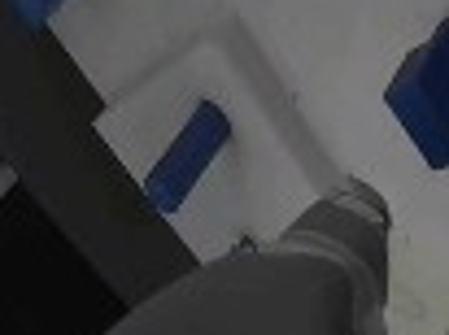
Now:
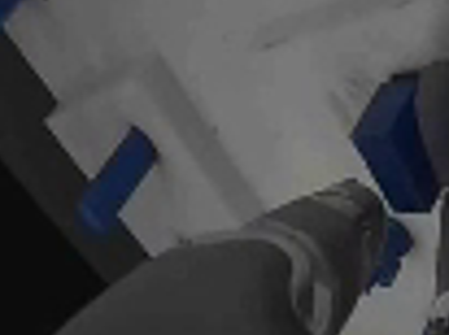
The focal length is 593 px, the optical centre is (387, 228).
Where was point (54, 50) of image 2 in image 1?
[107, 38]
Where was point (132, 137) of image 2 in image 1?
[201, 113]
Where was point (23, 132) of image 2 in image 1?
[62, 153]
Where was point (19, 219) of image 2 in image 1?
[45, 273]
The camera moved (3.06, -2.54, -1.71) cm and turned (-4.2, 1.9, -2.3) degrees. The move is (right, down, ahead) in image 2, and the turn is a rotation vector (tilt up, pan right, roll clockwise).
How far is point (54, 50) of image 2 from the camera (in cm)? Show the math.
Same point in image 1: (107, 38)
Lens distortion: too large to triangulate
Depth by eye ≈ 27.7 cm
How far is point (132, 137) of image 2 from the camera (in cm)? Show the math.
Same point in image 1: (201, 113)
Lens distortion: too large to triangulate
Depth by eye ≈ 24.0 cm
